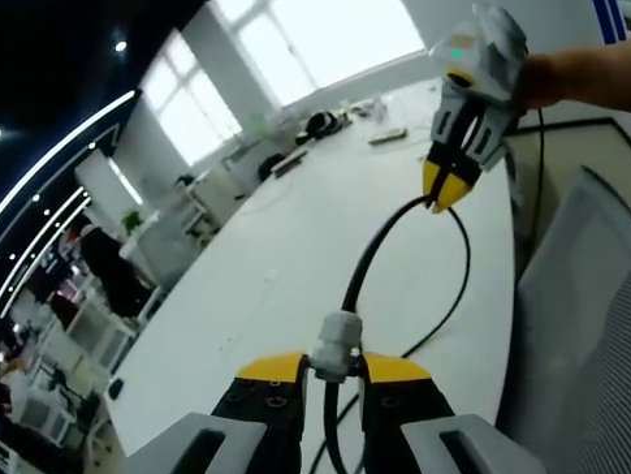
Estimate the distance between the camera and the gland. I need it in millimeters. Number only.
114
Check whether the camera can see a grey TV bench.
No.
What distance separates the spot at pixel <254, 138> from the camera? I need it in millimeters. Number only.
2955
